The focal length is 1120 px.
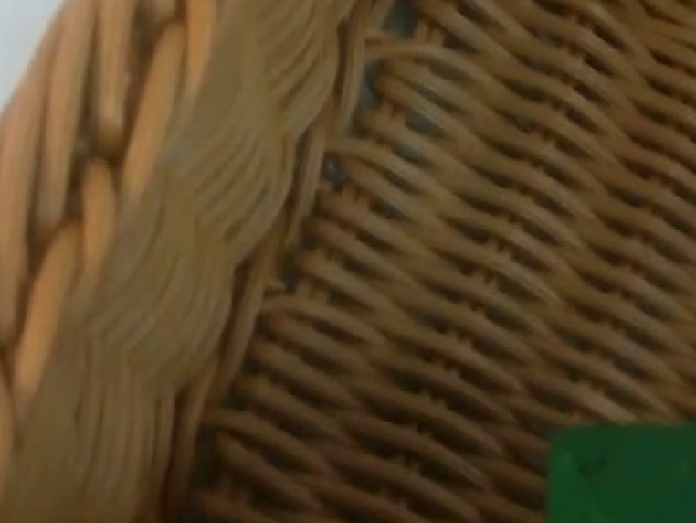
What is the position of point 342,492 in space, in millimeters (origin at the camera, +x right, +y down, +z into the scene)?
(-1, 33, 158)

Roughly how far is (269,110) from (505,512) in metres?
0.069

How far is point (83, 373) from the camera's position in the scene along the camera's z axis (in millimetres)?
110

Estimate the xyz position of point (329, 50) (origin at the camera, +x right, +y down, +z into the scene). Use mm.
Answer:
(-3, -31, 166)

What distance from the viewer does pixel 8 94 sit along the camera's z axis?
16.8 cm

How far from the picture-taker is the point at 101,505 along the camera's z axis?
0.410 feet

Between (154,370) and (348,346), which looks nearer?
(154,370)

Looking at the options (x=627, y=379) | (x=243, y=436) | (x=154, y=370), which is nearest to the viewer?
(x=154, y=370)

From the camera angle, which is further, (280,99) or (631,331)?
(631,331)

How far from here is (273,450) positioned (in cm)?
15.7

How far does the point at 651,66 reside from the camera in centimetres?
19.6

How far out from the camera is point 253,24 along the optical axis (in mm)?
124

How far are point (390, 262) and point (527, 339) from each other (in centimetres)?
2.5

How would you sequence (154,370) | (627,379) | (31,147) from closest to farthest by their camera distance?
(31,147)
(154,370)
(627,379)

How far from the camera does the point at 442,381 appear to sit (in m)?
0.168

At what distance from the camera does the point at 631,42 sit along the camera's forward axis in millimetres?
196

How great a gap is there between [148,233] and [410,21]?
8.4 cm

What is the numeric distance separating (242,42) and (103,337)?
0.035 m

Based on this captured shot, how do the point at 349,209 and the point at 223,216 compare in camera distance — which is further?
the point at 349,209

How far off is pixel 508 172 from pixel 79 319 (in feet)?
0.316

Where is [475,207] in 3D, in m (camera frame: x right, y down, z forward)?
(0.021, -0.009, 0.181)

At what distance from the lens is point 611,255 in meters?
0.186
